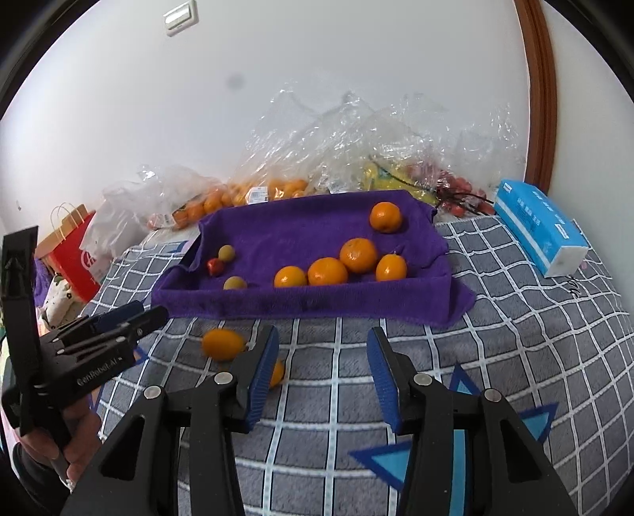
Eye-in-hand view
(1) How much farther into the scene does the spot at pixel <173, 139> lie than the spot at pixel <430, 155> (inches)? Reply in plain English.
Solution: 5 inches behind.
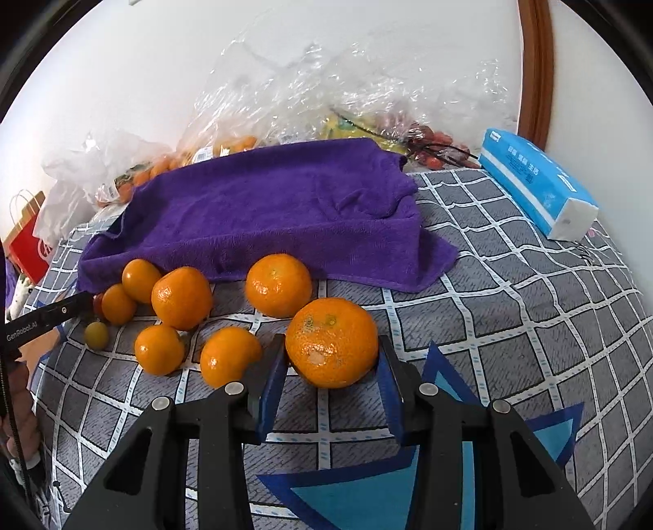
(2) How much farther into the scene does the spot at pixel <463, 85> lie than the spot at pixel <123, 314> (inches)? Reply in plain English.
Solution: 7 inches behind.
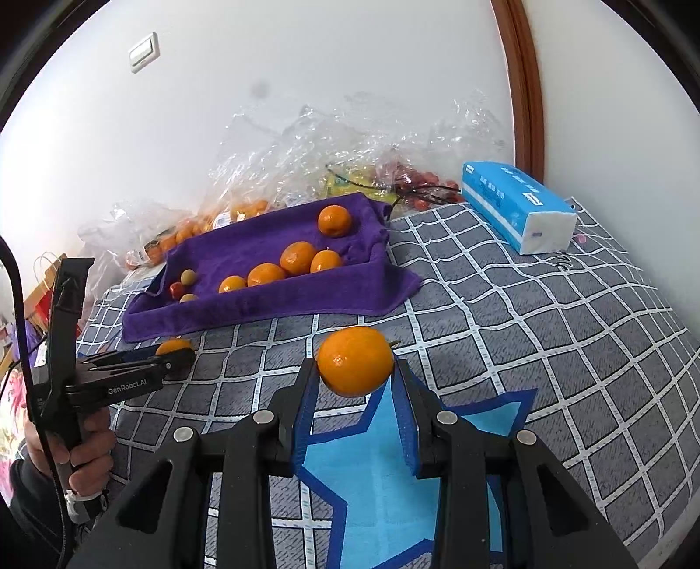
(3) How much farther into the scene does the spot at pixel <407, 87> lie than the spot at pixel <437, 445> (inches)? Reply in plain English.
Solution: 13 inches behind.
